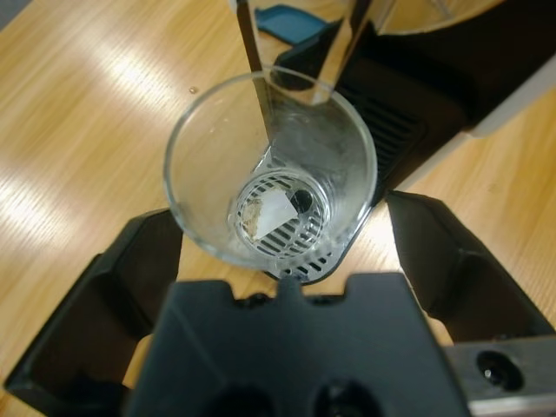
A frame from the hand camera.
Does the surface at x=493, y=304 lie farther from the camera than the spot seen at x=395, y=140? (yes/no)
No

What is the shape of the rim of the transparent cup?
Round, like a circle

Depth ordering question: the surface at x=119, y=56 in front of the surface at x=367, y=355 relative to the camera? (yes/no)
No

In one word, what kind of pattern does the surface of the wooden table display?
Grain

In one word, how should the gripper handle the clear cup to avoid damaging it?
Gently

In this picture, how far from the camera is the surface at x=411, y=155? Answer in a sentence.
The distance between the camera and the surface at x=411, y=155 comes out to 10.3 cm.

